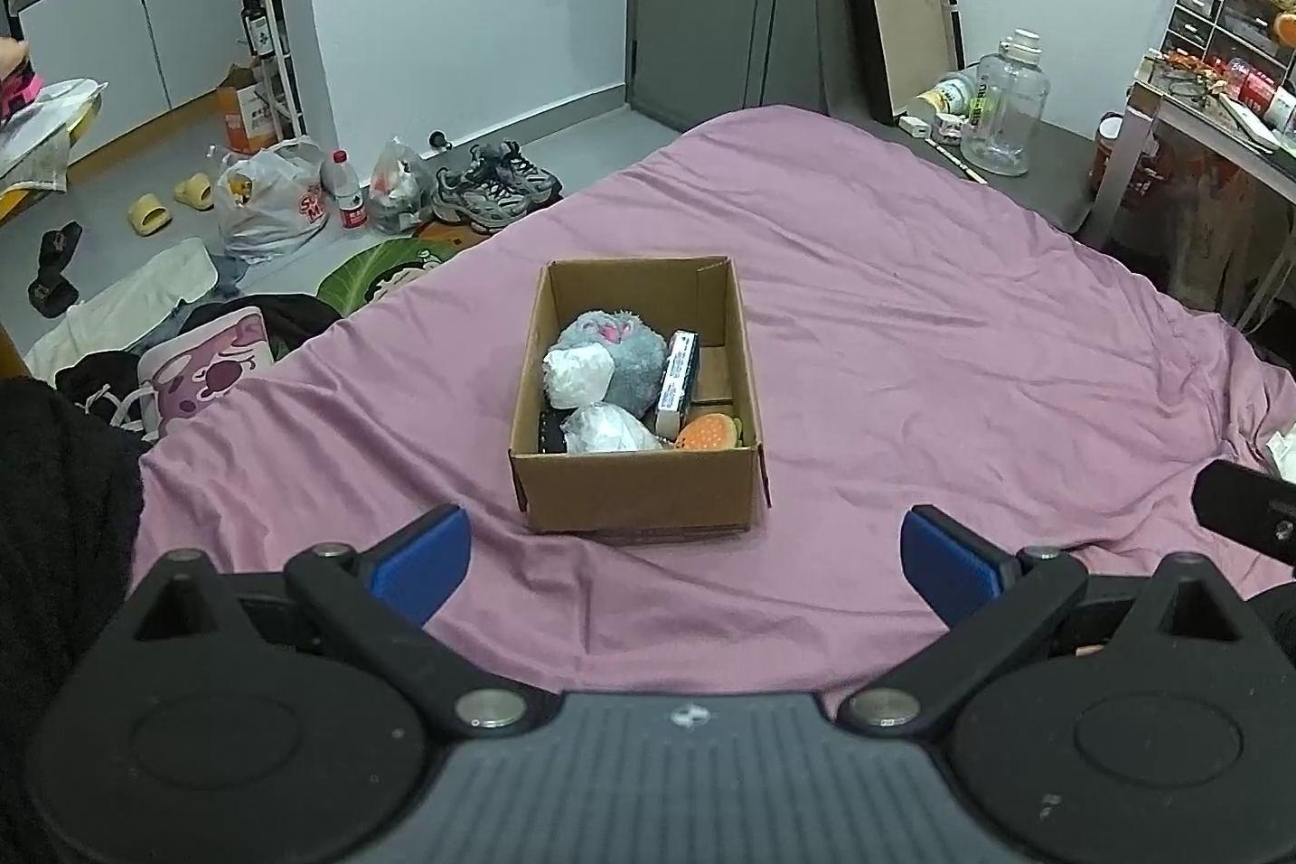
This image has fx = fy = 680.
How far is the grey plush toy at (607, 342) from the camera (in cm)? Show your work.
Real span ≈ 8.7 cm
Edge pixels: (580, 315), (657, 393)
Span in the image = √((657 - 580)² + (393 - 315)²) = 110 px
Depth = focal length · real span / span in the image = 680 · 8.7 / 110 = 53.8 cm
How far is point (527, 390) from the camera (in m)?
0.442
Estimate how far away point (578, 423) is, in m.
0.454
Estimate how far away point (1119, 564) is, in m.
0.431
